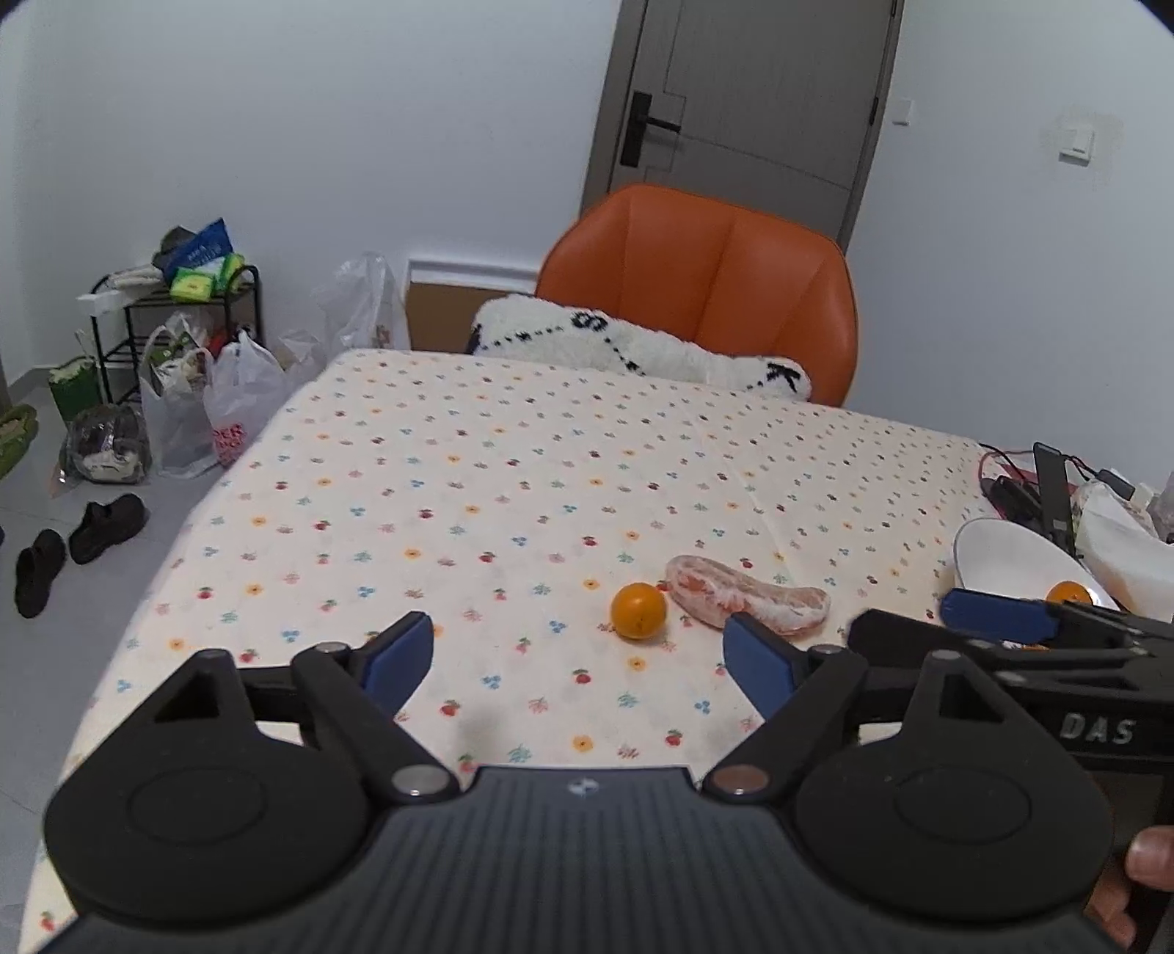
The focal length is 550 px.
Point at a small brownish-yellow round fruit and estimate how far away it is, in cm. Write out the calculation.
Pixel: (637, 607)
Opposite edges: (610, 610), (666, 610)
Span in pixels = 666 − 610 = 56 px
True span ≈ 2.5 cm
Depth = focal length × true span / span in pixels = 550 × 2.5 / 56 = 24.6 cm
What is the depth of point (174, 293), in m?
1.22
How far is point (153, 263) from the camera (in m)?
1.25
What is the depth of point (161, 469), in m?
1.28
